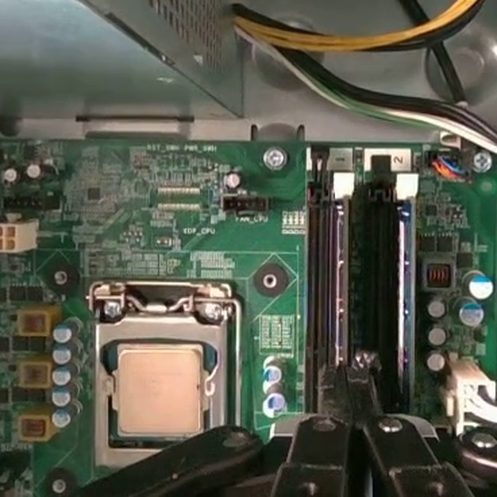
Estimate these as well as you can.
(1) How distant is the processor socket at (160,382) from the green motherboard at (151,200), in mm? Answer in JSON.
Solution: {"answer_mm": 63}
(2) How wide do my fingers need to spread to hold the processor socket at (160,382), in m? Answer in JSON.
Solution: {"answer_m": 0.030}
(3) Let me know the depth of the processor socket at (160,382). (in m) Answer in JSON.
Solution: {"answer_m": 0.184}
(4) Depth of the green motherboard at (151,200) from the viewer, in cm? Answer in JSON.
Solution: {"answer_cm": 19.0}
